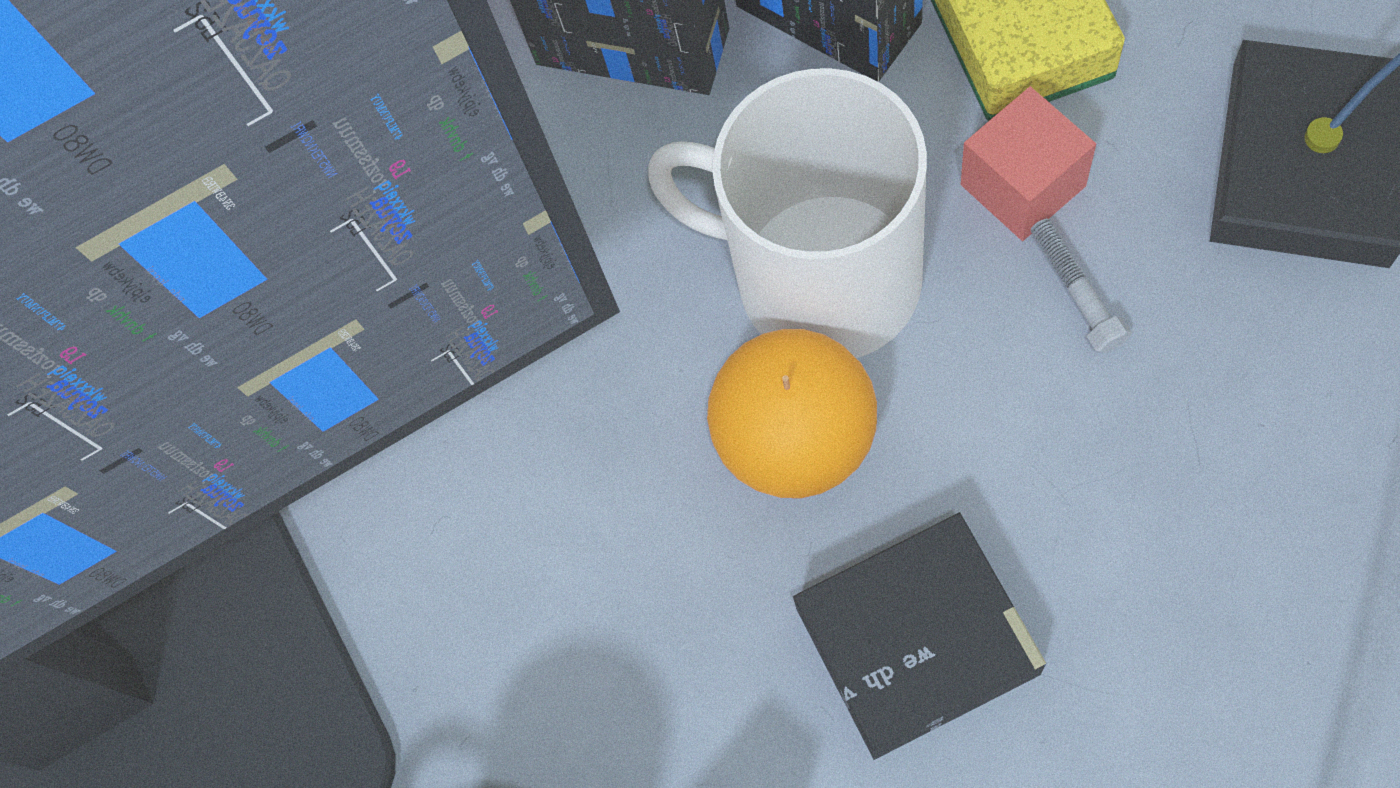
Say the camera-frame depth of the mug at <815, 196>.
0.725 meters.
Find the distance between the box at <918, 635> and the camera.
0.628 meters.
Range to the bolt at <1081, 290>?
0.687 meters.
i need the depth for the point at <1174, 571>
0.653 meters.
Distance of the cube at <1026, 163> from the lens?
0.680 meters.
